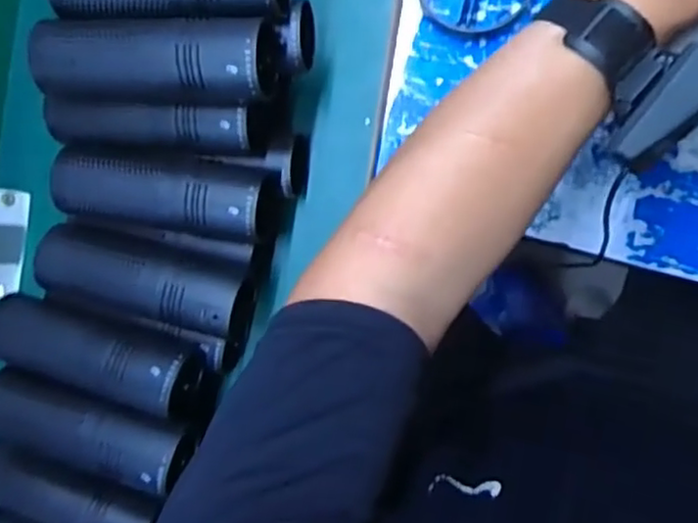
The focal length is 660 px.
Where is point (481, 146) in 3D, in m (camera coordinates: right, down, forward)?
(0.068, -0.059, 0.338)

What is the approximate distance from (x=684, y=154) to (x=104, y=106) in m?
0.45

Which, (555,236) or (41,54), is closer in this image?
(41,54)

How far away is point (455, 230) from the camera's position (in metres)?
0.34

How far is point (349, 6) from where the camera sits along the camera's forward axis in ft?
1.84

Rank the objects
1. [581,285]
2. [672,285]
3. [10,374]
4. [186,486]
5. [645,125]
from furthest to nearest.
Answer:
[581,285]
[672,285]
[10,374]
[645,125]
[186,486]

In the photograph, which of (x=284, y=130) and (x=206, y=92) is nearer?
(x=206, y=92)

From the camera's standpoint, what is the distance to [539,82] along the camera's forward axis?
344mm

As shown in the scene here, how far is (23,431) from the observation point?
50.9 cm

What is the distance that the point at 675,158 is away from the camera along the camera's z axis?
21.19 inches

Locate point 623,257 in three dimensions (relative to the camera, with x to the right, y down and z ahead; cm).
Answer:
(22.7, -0.4, 55.0)

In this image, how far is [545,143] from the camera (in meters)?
0.35

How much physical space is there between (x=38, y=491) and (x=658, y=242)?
0.55 meters

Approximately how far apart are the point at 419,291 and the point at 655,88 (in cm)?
16.5

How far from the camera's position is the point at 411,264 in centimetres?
33.8

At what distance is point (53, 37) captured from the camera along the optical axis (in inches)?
18.05

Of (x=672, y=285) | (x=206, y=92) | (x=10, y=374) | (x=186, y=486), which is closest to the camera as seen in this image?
(x=186, y=486)

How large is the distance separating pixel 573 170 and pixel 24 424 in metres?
0.48

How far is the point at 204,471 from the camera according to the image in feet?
1.02

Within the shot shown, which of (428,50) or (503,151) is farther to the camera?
(428,50)

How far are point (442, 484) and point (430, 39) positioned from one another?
0.38 meters

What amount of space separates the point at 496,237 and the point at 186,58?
9.08 inches

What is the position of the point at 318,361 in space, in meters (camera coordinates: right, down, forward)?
(-0.015, 0.049, 0.328)
